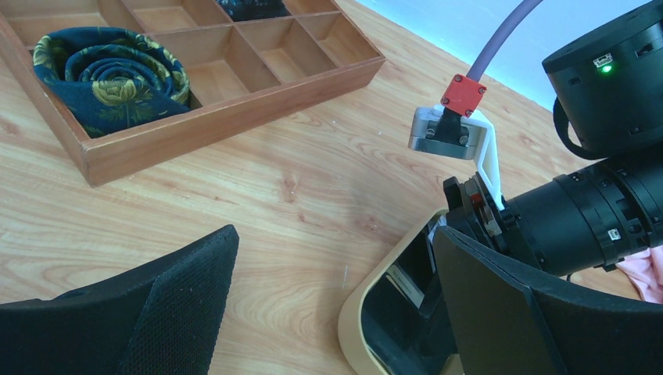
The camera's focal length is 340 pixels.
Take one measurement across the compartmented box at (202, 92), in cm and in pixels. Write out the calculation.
Actual span: about 30.5 cm
Opposite edges: (26, 92), (347, 92)
Span in the image = 347 - 26 = 321 px
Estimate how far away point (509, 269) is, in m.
0.093
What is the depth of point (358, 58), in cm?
44.6
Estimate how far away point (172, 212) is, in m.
0.260
